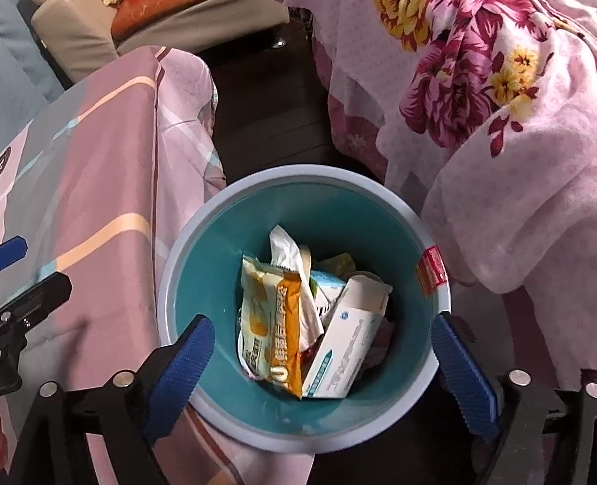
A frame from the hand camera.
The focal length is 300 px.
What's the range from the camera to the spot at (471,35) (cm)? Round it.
16 centimetres

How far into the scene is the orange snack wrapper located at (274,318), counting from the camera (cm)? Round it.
26 centimetres

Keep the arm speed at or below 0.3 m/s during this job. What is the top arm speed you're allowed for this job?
0.3 m/s

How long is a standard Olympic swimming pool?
50 metres

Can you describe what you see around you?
I'm looking down into a round teal bin with a pale rim, which holds some wrappers and a white box. Fabric with stripes hangs on the left and pink floral fabric hangs on the right. The floor between them is dark.

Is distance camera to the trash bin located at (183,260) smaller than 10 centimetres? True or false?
False

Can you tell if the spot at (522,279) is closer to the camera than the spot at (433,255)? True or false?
True

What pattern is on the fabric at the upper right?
It has large magenta and yellow flowers on a pink background.

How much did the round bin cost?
I can't tell from the photo.

